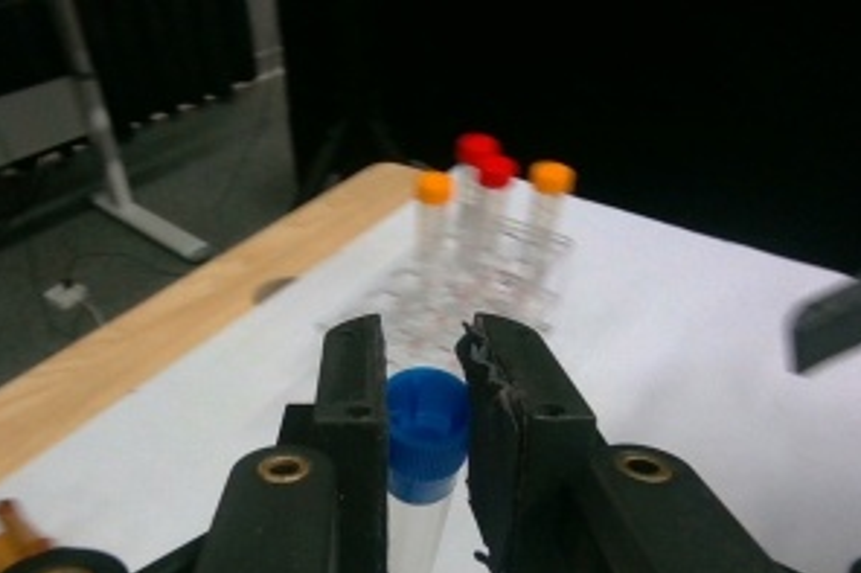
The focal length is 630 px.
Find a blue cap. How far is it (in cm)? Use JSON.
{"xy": [429, 394], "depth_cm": 9.2}
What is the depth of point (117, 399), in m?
0.423
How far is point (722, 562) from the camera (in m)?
0.055
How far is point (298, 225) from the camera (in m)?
0.591
